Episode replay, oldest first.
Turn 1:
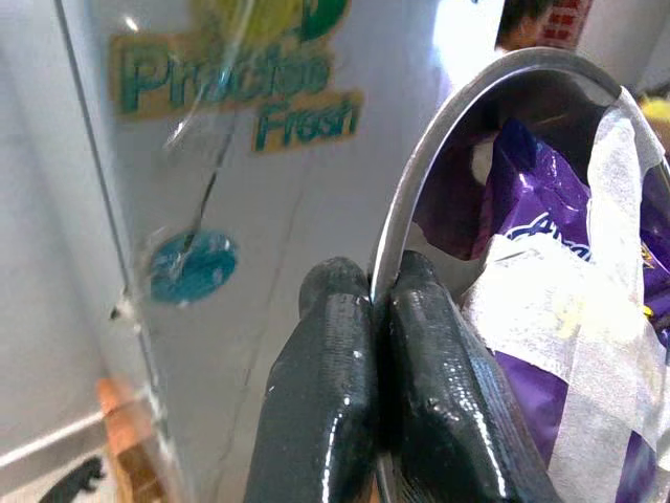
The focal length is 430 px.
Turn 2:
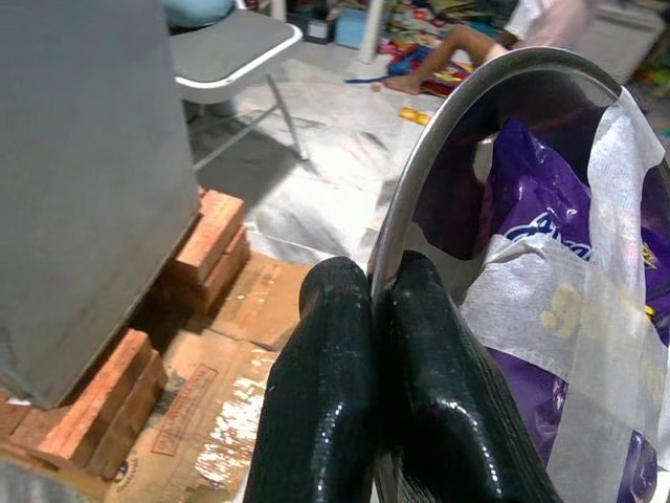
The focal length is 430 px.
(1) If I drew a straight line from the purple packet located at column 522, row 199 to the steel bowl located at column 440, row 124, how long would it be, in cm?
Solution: 4.6 cm
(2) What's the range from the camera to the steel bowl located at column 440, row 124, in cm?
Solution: 9.2 cm
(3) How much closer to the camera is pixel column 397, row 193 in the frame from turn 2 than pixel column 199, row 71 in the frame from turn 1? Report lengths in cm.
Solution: 17.1 cm
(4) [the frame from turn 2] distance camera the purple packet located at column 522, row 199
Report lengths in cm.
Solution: 12.2 cm
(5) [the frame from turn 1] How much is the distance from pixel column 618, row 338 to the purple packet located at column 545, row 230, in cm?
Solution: 3.3 cm
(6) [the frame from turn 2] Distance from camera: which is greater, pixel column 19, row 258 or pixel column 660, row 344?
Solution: Pixel column 19, row 258
